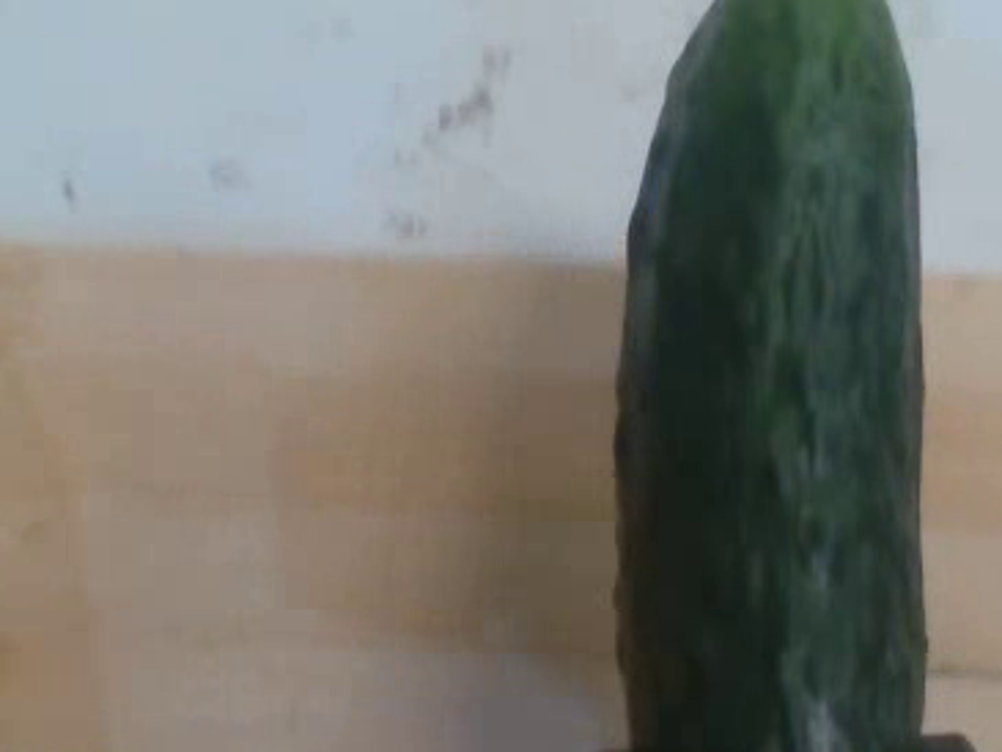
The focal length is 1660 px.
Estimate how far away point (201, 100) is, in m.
0.29
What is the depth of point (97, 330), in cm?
27.6
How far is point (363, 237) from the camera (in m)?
0.28
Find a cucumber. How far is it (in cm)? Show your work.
Location: (772, 646)
Opposite edges: (619, 527), (918, 515)
Size in the image = √((918 - 619)² + (527 - 515)²) = 299 px
Actual size ≈ 3.1 cm
Depth = focal length · actual size / size in the image = 1660 · 3.1 / 299 = 17.2 cm
